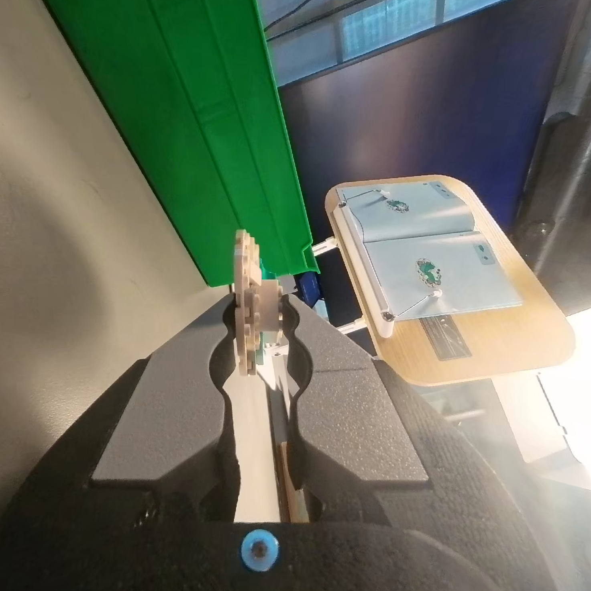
Of the pair the build at (249, 307) and the surface at (386, 453), the one farther out is the build at (249, 307).
The range from the camera to the manual at (432, 257) is 45.8 cm.
Relative to the surface at (416, 459), the surface at (403, 97) is further back by 122.4 cm.
The camera depth at the surface at (52, 250) is 11.8 cm.
Of the surface at (286, 312) and the surface at (223, 426), the one in front from the camera's view is the surface at (223, 426).
